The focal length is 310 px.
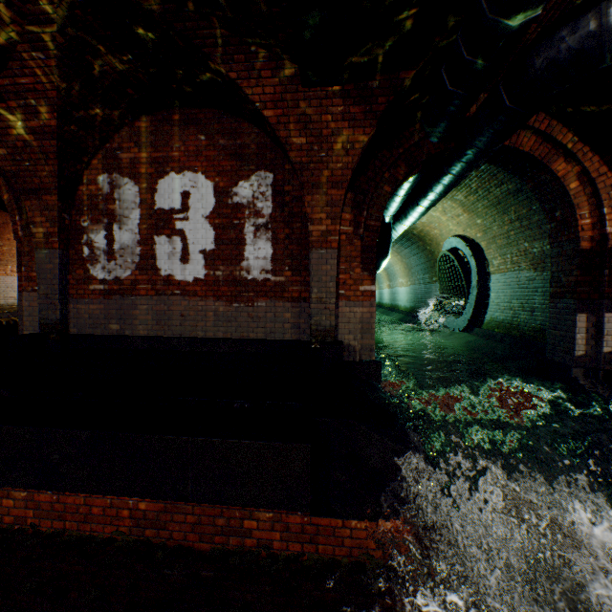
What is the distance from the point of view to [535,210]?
6.71 metres

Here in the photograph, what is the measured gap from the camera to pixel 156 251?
5.57 metres

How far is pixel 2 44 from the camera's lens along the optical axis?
3863 mm

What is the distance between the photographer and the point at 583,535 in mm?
3076

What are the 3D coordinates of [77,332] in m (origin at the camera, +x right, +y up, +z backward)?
(-4.31, -0.50, -5.78)

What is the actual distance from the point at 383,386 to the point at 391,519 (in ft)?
7.43

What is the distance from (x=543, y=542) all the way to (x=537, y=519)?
0.24 metres

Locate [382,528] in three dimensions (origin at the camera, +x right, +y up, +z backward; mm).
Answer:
(775, -2238, -3080)

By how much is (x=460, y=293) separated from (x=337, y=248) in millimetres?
7398

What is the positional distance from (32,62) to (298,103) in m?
3.59

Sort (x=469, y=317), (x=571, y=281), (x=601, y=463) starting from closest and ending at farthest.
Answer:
(x=601, y=463) → (x=571, y=281) → (x=469, y=317)

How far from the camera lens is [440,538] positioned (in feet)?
9.93

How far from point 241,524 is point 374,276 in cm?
393

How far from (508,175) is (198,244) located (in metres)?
6.73

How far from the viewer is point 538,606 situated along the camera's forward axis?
10.3 feet

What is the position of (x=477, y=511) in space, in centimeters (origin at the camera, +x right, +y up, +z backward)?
(162, -194, -289)

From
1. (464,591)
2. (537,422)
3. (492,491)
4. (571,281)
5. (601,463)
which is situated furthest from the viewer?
(571,281)

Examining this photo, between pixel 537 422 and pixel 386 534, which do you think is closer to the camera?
pixel 386 534

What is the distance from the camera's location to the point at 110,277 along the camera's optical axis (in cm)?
568

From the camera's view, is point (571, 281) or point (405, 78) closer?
point (405, 78)

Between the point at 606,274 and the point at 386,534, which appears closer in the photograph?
the point at 386,534

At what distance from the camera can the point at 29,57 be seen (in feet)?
13.3

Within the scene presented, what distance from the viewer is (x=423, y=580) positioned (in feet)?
9.52
